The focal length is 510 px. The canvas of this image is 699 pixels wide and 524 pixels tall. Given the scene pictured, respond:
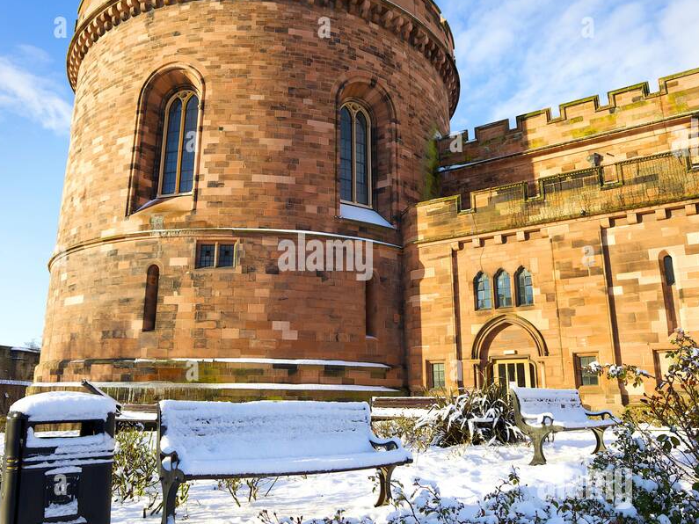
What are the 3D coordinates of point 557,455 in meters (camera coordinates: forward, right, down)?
(6.92, 2.82, 2.65)

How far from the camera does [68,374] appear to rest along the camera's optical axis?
12.4m

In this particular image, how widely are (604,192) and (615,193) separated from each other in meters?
0.24

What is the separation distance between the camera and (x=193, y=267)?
40.7ft

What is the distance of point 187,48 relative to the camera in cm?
1412

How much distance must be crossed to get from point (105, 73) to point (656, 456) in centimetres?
1615

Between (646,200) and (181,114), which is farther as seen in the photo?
(181,114)

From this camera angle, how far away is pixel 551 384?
11550 mm

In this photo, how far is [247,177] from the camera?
43.0 feet

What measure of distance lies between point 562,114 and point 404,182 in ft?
17.0

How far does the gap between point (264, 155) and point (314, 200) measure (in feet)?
5.72

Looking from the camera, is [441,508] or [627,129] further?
[627,129]

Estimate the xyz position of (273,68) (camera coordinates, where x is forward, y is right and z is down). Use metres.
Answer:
(13.99, -2.06, -5.16)

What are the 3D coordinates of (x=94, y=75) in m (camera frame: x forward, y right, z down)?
(15.40, -7.69, -5.58)

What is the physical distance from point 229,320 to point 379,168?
6.68 metres

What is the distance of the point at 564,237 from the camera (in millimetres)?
12212

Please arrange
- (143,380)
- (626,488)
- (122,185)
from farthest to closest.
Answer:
(122,185)
(143,380)
(626,488)

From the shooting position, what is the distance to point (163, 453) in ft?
12.2

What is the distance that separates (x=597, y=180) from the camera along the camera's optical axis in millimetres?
12184

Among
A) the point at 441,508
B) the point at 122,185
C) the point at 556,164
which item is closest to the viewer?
the point at 441,508

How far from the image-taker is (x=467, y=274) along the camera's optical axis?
523 inches

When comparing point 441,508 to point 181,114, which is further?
point 181,114

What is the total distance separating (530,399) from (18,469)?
608 centimetres
